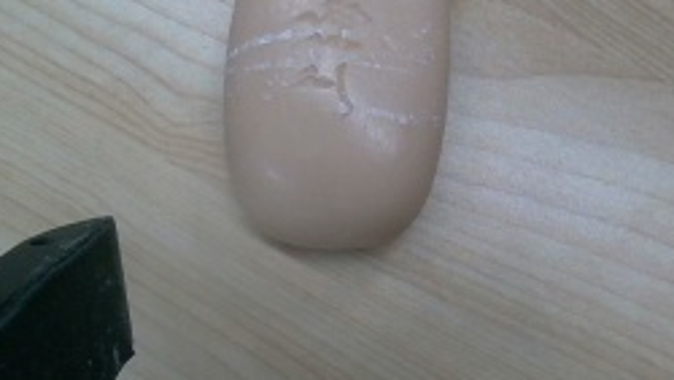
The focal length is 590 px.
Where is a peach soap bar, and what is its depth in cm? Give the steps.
Pixel: (338, 74)
Endpoints: (228, 69), (446, 85)
Span in the image = sqrt((446 - 228)**2 + (85 - 69)**2) = 219 px
Actual span ~ 5.5 cm
Distance = focal length * actual span / span in the image = 590 * 5.5 / 219 = 14.8 cm
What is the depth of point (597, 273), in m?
0.16
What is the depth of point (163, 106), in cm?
17.0
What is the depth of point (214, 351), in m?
0.16
